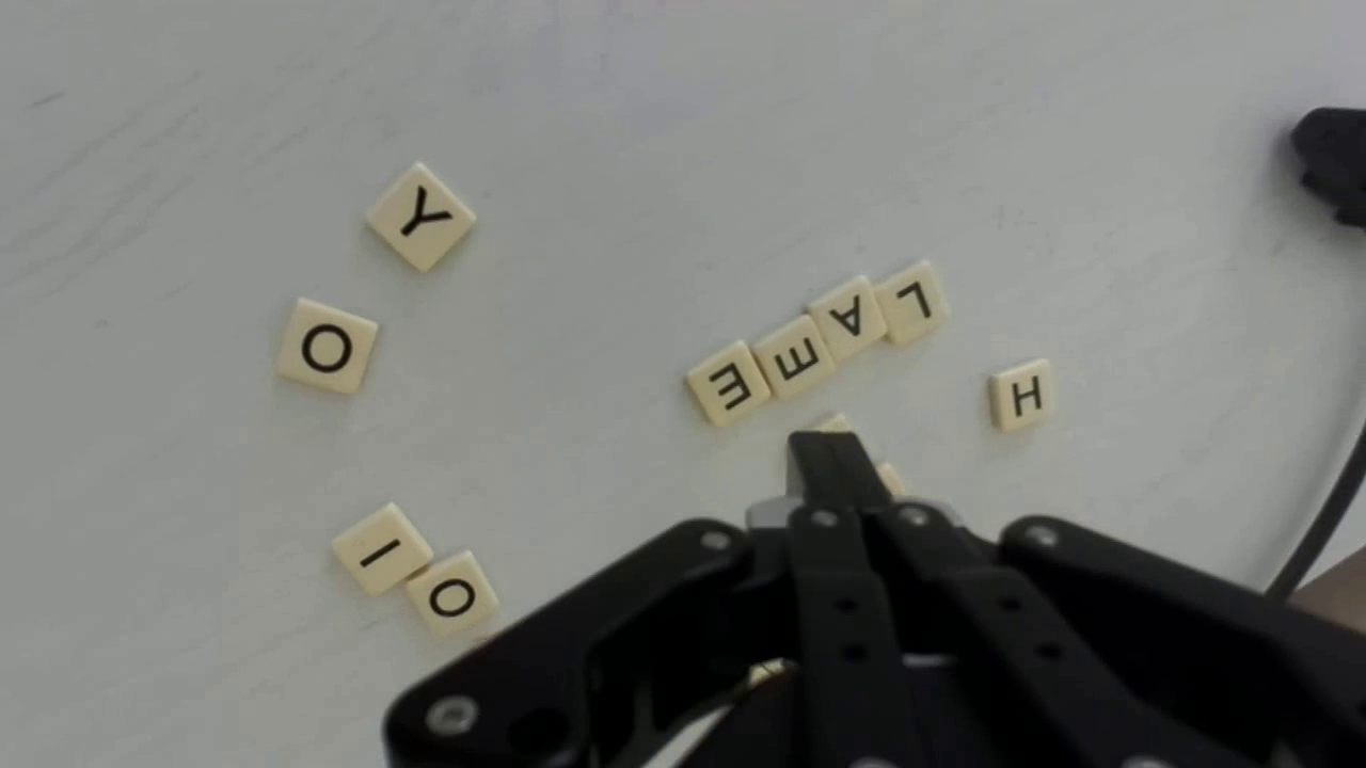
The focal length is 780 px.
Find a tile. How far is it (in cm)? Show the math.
Location: (848, 320)
Endpoints: (834, 289), (866, 347)
Size in the image = sqrt((866 - 834)**2 + (347 - 289)**2) = 66 px
True size ~ 1.9 cm
Depth = focal length * true size / size in the image = 780 * 1.9 / 66 = 22.5 cm
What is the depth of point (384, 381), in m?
0.194
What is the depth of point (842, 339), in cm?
22.0
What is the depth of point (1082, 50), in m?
0.222
